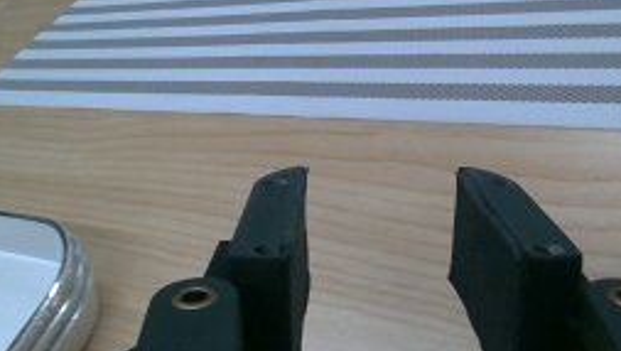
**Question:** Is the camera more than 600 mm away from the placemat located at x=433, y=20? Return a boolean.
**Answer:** false

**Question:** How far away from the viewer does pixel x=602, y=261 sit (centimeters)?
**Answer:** 16.2

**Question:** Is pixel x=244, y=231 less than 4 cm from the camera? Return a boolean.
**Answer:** false

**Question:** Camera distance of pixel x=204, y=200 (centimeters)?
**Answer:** 23.4

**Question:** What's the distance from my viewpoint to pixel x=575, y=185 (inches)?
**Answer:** 7.2

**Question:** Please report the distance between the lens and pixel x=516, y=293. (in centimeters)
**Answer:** 7.3

